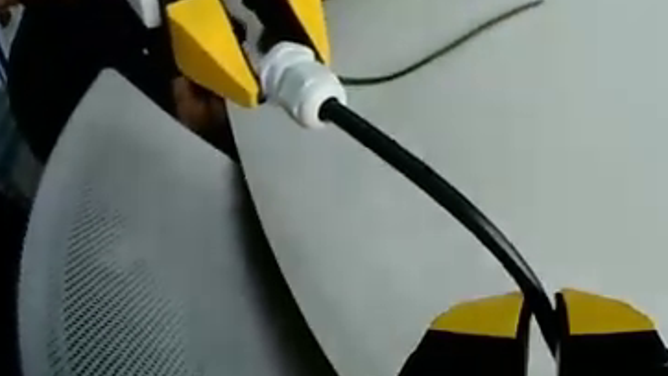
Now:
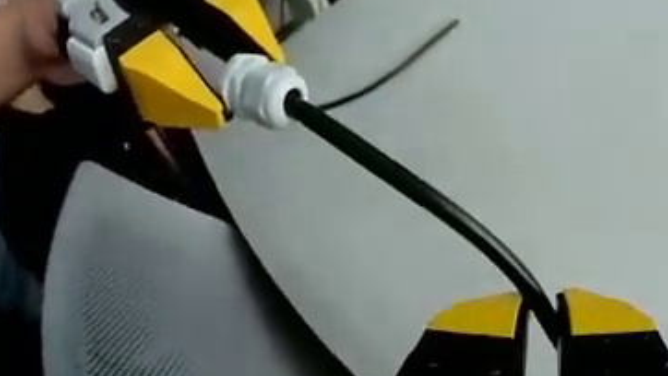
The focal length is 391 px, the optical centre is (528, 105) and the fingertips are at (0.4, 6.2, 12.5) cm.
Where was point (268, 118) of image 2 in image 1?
[301, 118]
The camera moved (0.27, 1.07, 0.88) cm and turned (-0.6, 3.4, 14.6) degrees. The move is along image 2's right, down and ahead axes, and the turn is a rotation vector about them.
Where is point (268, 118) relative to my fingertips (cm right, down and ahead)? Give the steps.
Same point in image 1: (301, 118)
Lens distortion: too large to triangulate
Depth by eye ~ 9.4 cm
Right of the camera ~ -7.5 cm
Down from the camera ~ 0.4 cm
From the fingertips = (right, down, depth) - fingertips = (-7.5, 0.4, 9.4) - (0.4, 6.2, 12.5) = (-7.9, -5.8, -3.1) cm
Is that point where the fingertips would close? no
